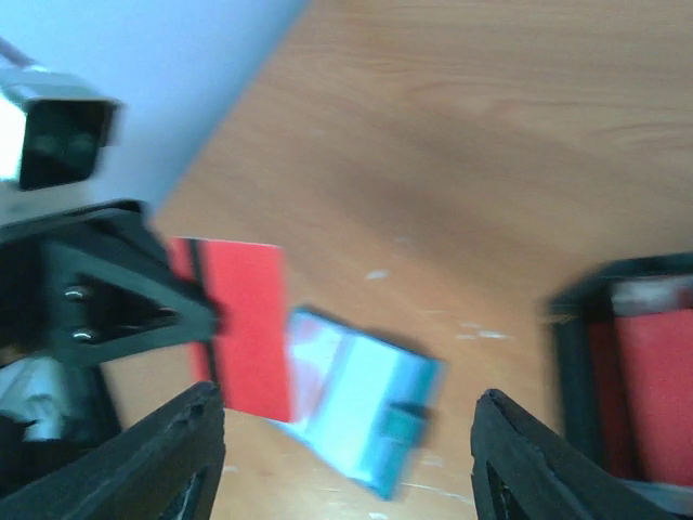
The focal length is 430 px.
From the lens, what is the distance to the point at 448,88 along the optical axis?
0.417 m

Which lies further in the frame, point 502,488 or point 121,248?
point 121,248

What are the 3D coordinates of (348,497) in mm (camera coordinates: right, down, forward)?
(2, 179, 314)

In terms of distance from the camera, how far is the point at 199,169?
2.119 feet

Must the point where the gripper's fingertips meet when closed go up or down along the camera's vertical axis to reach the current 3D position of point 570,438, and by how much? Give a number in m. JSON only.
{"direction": "down", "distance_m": 0.061}

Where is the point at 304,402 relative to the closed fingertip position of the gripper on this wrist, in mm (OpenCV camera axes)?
(-36, 88, 257)

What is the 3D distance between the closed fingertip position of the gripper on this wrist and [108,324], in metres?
0.154

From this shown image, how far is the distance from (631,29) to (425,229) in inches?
8.78

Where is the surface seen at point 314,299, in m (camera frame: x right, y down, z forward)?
(-0.030, 0.040, 0.410)

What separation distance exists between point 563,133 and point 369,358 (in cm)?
23.1

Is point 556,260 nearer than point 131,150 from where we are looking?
Yes

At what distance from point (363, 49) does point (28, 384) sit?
2.397 feet

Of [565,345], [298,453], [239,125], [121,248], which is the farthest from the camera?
[239,125]

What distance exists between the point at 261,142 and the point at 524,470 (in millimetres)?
560

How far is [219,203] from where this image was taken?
57.6 centimetres

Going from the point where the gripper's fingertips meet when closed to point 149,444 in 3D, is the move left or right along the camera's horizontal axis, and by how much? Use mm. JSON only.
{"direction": "left", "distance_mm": 31}

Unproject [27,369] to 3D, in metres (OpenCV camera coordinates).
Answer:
(-0.539, 0.189, 0.709)

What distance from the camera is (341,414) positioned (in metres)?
0.324

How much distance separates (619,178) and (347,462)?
0.277m

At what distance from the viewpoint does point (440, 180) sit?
0.379 meters

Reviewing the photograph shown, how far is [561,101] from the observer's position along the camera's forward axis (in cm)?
34.1

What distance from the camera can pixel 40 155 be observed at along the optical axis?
173 millimetres

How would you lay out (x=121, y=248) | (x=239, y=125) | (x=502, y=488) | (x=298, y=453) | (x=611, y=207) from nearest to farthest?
(x=502, y=488) → (x=121, y=248) → (x=611, y=207) → (x=298, y=453) → (x=239, y=125)

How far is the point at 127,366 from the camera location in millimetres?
548

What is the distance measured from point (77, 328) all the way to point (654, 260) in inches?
10.49

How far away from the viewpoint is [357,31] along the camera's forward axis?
0.547 m

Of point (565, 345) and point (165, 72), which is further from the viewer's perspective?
point (165, 72)
